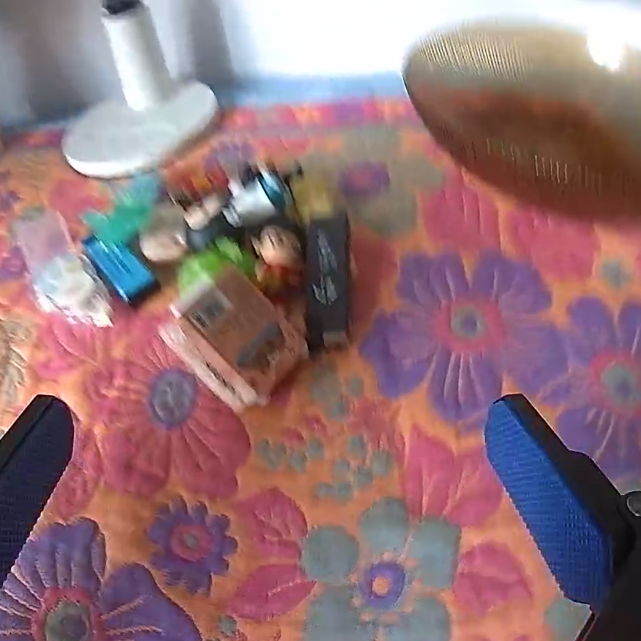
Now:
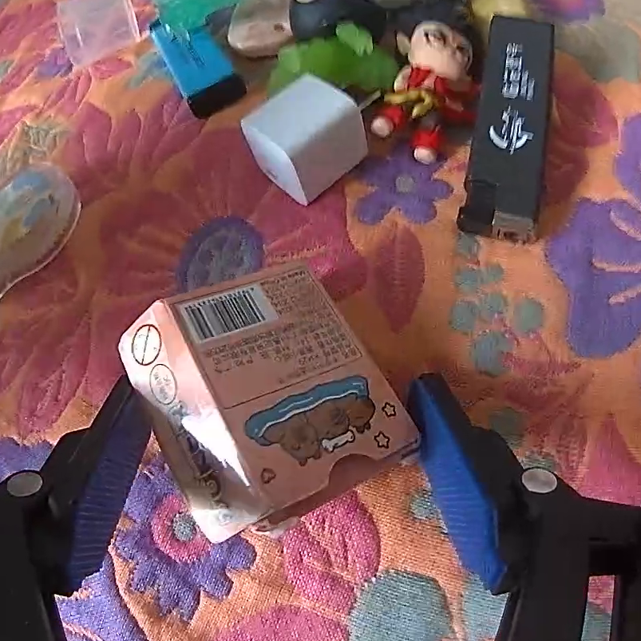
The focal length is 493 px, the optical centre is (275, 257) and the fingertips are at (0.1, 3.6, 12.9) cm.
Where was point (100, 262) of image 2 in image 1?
[92, 407]
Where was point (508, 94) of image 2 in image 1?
[322, 266]
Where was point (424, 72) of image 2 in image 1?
[273, 266]
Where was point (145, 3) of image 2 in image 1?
[75, 223]
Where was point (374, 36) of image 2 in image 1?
[240, 244]
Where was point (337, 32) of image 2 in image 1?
[217, 245]
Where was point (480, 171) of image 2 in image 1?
[312, 312]
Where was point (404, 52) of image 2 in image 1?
[259, 253]
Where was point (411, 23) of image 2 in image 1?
[260, 231]
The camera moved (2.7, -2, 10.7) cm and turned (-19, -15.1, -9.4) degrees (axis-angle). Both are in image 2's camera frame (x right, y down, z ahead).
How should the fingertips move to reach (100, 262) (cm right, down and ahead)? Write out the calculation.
Same point in image 1: (92, 407)
Lens distortion: too large to triangulate
Estimated depth ≈ 16.7 cm
Right of the camera ≈ -6.2 cm
Down from the camera ≈ 0.2 cm
Offset = (right, down, depth) - fingertips = (-6.2, 0.2, 16.7) - (0.1, 3.6, 12.9) = (-6.3, -3.4, 3.8) cm
Would closing now pinch that exact spot? no
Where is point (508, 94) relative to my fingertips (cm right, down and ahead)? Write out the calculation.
Same point in image 1: (322, 266)
Lens distortion: too large to triangulate
Estimated depth ≈ 13.5 cm
Right of the camera ≈ 7.3 cm
Down from the camera ≈ -5.1 cm
Offset = (right, down, depth) - fingertips = (7.3, -5.1, 13.5) - (0.1, 3.6, 12.9) = (7.2, -8.7, 0.6) cm
Would closing now pinch that exact spot? no
